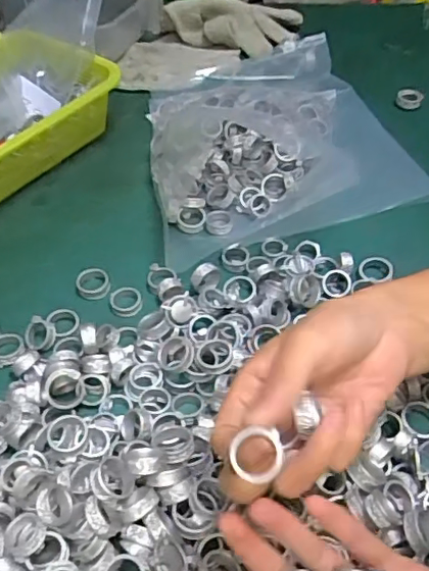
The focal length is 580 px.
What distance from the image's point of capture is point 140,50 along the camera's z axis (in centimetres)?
78.0

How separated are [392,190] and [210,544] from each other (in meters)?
0.379

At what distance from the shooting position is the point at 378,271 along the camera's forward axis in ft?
1.654

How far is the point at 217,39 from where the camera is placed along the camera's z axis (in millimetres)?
779

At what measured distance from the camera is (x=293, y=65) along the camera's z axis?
2.355 ft

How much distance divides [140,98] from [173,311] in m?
0.362

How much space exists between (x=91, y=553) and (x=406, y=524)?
0.603ft

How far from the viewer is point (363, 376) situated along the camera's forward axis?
0.964 ft

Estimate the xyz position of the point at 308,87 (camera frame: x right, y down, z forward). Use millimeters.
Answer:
(111, -234, 692)

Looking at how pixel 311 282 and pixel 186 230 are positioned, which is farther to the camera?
pixel 186 230

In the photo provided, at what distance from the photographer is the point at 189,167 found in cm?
57.4

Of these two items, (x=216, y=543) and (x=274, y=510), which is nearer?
(x=274, y=510)

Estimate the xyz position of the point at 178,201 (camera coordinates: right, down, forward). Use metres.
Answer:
(-0.035, -0.080, 0.551)

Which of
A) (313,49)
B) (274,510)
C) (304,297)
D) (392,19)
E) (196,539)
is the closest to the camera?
(274,510)

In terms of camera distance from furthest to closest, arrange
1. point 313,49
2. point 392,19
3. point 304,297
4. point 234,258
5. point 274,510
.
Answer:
point 392,19, point 313,49, point 234,258, point 304,297, point 274,510

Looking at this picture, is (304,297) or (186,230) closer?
(304,297)

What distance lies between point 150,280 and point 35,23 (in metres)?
0.425

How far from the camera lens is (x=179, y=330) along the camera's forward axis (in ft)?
1.495

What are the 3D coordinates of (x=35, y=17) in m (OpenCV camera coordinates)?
(-0.224, -0.334, 0.729)

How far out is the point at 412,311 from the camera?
315 mm

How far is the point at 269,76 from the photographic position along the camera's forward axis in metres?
0.711

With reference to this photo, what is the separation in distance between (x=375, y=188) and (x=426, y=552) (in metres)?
0.348

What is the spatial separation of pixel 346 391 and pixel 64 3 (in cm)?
65.7
